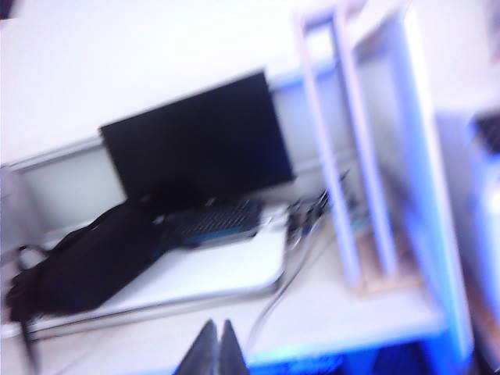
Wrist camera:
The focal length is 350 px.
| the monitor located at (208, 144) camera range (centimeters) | 104 |
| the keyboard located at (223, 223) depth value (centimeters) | 103 |
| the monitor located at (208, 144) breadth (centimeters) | 30 |
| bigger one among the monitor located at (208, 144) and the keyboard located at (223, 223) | monitor |
